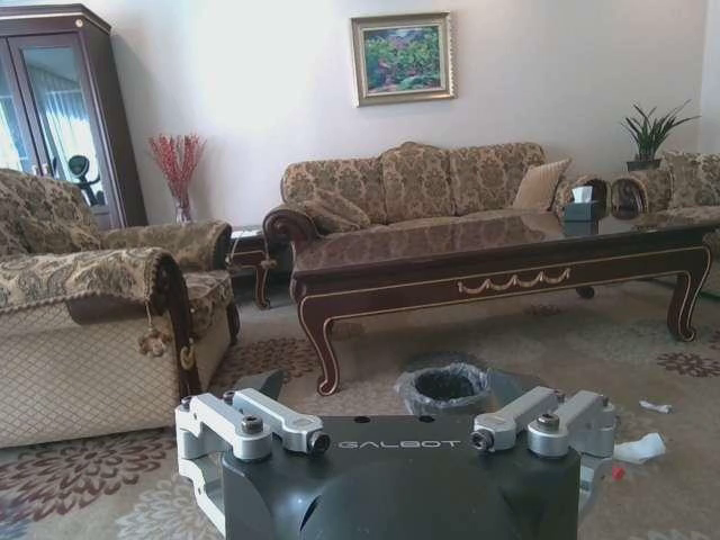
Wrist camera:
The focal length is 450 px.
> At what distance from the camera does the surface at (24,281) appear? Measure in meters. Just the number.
1.243
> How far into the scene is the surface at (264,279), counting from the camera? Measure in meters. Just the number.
2.906
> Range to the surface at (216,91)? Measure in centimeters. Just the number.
341.1
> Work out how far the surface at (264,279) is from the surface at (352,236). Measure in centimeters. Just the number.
83.6
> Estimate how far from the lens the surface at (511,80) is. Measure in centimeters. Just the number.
361.1
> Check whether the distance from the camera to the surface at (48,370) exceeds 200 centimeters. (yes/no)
no
